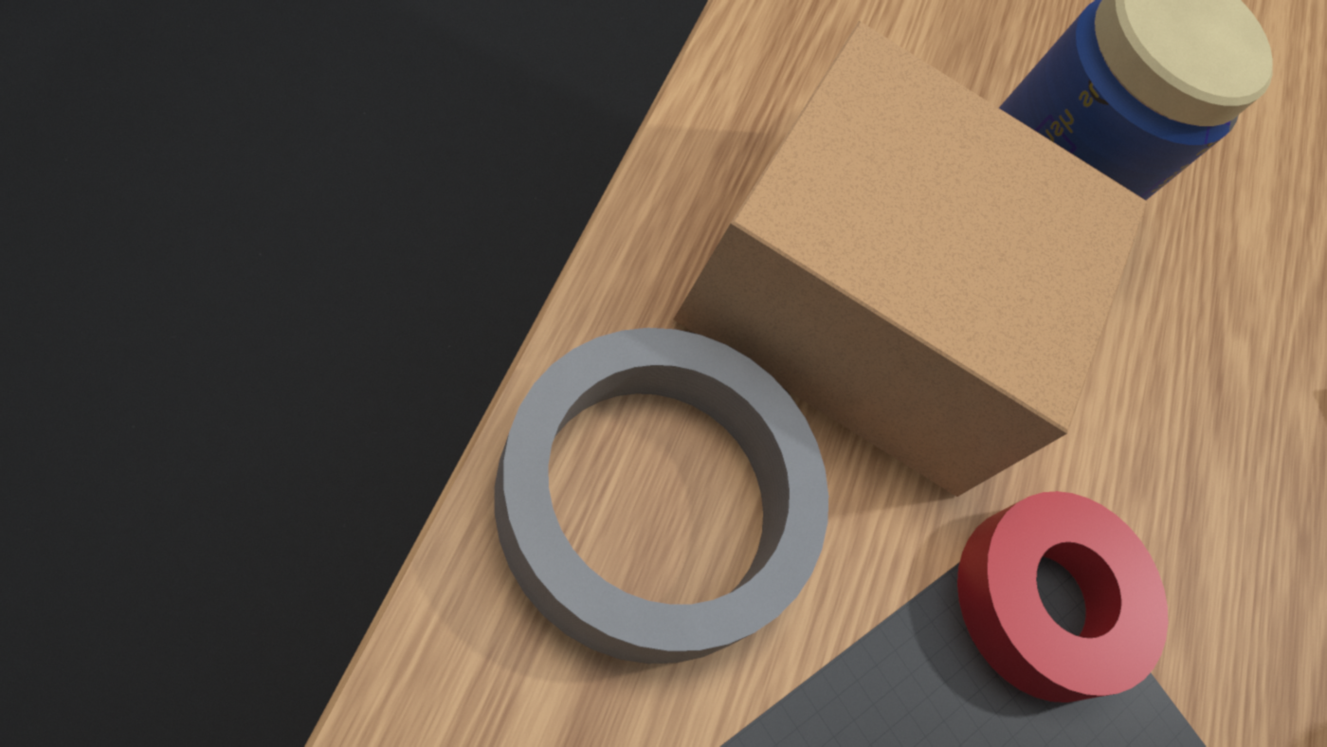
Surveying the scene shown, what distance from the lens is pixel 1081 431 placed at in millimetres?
385

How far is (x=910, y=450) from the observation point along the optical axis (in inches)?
13.76

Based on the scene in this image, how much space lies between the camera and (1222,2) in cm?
35.8

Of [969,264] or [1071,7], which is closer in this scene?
[969,264]

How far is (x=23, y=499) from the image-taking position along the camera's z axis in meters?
0.93

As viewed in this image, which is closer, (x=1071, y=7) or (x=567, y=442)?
(x=567, y=442)

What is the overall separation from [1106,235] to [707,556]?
17.1 centimetres

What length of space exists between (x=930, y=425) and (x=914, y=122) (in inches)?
3.96

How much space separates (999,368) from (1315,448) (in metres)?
0.20

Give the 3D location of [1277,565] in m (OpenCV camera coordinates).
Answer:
(0.233, 0.073, 0.384)

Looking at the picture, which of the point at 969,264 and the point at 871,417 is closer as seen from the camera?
the point at 969,264

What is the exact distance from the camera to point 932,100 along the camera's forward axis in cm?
34.3

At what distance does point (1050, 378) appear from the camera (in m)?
0.31

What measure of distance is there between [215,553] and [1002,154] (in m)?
0.85

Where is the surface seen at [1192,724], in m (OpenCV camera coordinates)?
(0.182, 0.120, 0.347)

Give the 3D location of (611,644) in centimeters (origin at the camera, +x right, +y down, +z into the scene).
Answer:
(-1.5, 7.8, 29.0)

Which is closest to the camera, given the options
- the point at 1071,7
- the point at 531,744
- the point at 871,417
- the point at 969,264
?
the point at 531,744

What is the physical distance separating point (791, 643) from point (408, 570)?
0.12 meters

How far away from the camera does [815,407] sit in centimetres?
35.7

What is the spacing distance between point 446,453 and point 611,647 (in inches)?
31.04

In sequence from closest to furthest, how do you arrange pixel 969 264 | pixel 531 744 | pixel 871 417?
pixel 531 744
pixel 969 264
pixel 871 417

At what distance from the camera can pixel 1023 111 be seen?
387 mm

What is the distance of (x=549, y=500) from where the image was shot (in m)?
0.29
